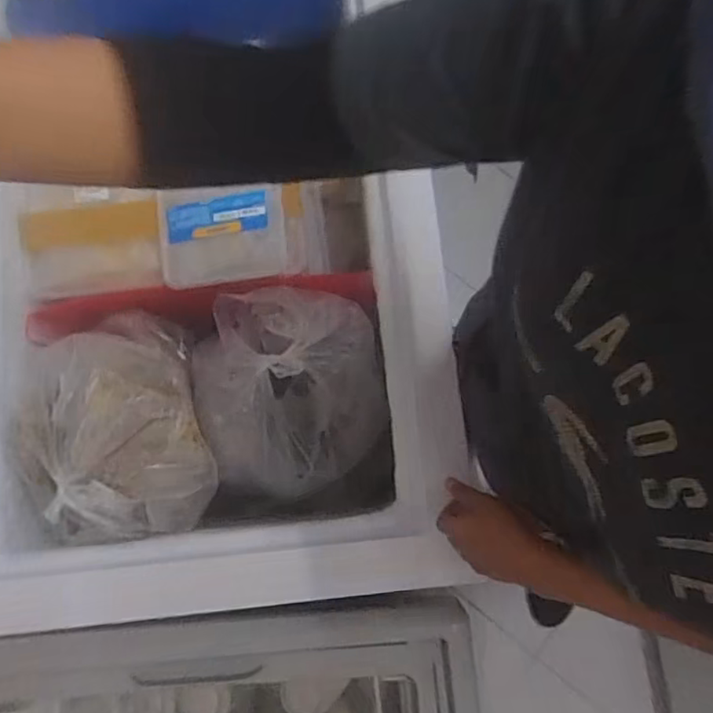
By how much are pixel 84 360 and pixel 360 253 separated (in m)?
0.503

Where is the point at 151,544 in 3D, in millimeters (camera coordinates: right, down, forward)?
(-231, 212, 684)

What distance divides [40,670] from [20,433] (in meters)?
0.266

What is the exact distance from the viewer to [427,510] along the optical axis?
0.680m

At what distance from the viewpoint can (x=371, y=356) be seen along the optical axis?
0.777 m

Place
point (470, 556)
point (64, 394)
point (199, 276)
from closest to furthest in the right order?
point (470, 556) → point (64, 394) → point (199, 276)

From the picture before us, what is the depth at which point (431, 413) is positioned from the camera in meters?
0.737

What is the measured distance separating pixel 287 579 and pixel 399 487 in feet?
0.525

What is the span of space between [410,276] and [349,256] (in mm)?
327

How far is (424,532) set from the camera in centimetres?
66.5

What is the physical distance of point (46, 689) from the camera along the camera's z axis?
63.1 centimetres

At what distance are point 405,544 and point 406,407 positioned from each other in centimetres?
16.4

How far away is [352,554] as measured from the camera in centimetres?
66.2

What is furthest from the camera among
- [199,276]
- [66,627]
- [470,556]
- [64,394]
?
[199,276]

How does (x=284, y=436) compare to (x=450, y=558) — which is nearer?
(x=450, y=558)

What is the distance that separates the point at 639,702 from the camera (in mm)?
1455

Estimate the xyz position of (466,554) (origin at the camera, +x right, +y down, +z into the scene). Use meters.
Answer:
(0.107, 0.194, 0.593)

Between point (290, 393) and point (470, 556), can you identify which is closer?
point (470, 556)

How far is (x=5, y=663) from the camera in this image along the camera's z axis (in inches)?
24.77

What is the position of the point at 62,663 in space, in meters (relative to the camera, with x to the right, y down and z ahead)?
(-0.305, 0.318, 0.630)

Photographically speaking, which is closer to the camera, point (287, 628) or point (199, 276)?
point (287, 628)

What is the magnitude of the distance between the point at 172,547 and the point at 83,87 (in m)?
0.532

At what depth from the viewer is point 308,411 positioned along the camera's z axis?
77.3cm
